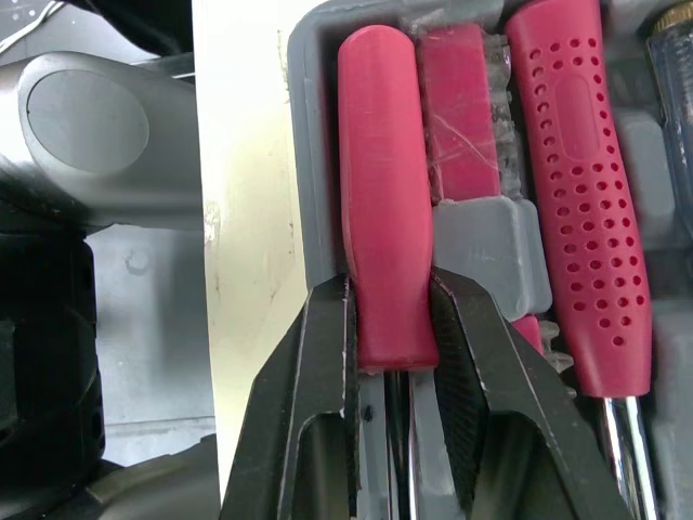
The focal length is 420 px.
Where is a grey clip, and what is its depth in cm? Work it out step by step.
Pixel: (492, 245)
Edge pixels: (441, 267), (543, 249)
Size in pixels = √((543 − 441)² + (267 − 249)²) = 104 px
Physical size ≈ 2.5 cm
Depth = focal length × physical size / size in pixels = 420 × 2.5 / 104 = 10.1 cm
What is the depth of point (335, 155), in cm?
10.8
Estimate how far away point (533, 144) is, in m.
0.102
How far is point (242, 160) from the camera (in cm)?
13.3
